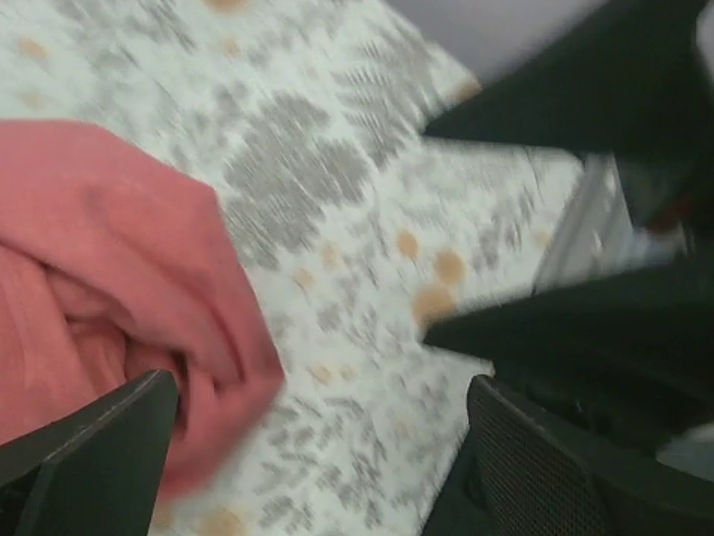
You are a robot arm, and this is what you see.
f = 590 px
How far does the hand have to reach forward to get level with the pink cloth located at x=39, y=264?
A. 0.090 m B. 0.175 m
A. 0.090 m
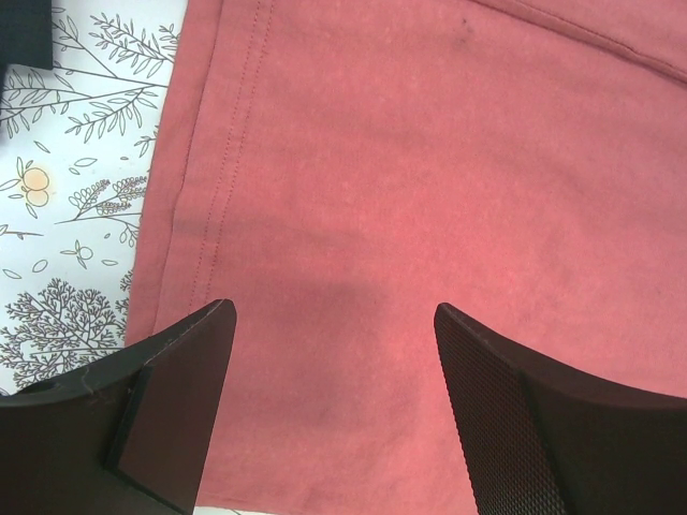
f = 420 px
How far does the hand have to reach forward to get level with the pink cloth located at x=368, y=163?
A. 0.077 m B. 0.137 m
A. 0.077 m
